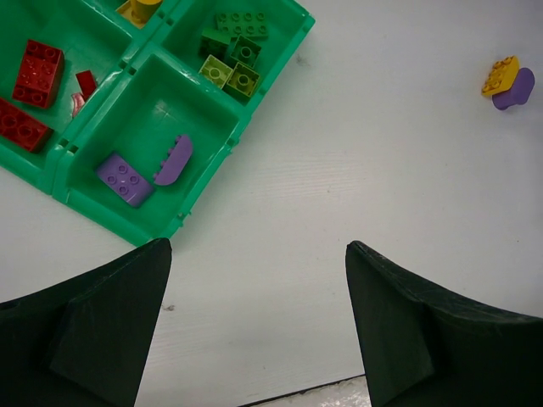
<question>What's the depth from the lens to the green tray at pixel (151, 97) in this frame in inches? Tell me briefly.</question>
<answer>The green tray at pixel (151, 97) sits about 14.8 in away.</answer>
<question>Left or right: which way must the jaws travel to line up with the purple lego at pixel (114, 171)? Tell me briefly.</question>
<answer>My answer: left.</answer>
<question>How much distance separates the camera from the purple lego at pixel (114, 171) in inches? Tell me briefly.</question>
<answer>Somewhere near 14.0 in.</answer>
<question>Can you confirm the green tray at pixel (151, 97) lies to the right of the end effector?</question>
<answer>No.</answer>
